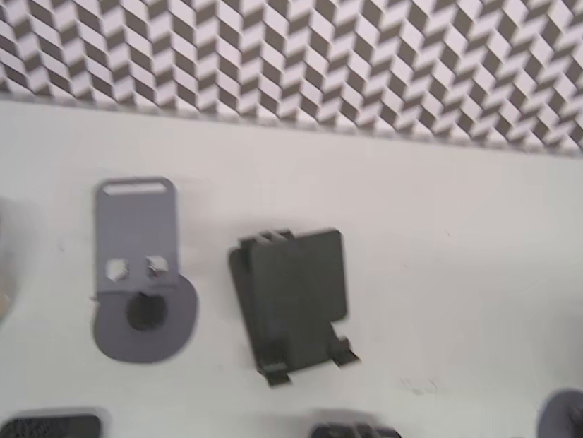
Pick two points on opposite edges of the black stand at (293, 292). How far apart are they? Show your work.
True span ≈ 10.0 cm
Edge pixels: (281, 232), (309, 367)
Span in pixels = √((309 - 281)² + (367 - 232)²) = 138 px
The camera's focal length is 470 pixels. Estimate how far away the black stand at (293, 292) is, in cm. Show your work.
Distance = focal length × true span / span in pixels = 470 × 10.0 / 138 = 34.1 cm
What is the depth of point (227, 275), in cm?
43.3
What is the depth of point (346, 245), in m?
0.473
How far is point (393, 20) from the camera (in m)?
0.513
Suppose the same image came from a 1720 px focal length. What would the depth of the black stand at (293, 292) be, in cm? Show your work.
Distance = focal length × true span / span in pixels = 1720 × 10.0 / 138 = 124.6 cm
